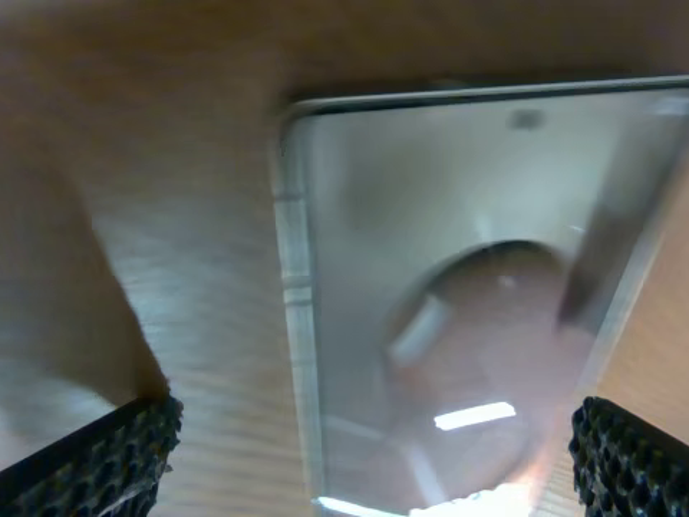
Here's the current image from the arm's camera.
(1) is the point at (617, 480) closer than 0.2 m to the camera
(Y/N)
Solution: Y
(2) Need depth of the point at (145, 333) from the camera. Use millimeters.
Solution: The point at (145, 333) is at a depth of 87 mm.
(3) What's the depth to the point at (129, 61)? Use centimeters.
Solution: From the lens, the point at (129, 61) is about 6.3 cm away.
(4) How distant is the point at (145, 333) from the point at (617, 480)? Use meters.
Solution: The segment joining the point at (617, 480) and the point at (145, 333) has a length of 0.089 m.
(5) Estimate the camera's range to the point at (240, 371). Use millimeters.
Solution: From where the picture was taken, the point at (240, 371) is about 99 mm away.
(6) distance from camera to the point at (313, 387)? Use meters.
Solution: The distance from the camera to the point at (313, 387) is 0.105 m.
